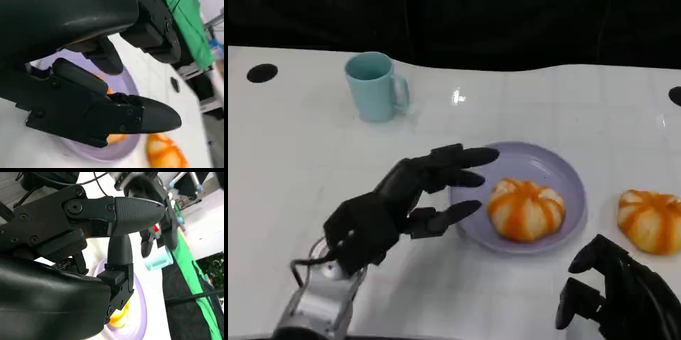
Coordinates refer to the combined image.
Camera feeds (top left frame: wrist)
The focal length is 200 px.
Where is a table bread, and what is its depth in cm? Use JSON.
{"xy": [165, 160], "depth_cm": 34.6}
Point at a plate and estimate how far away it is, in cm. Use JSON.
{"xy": [101, 153], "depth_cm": 26.6}
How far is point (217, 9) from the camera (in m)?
2.010
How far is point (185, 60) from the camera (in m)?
0.916
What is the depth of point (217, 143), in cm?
250.5
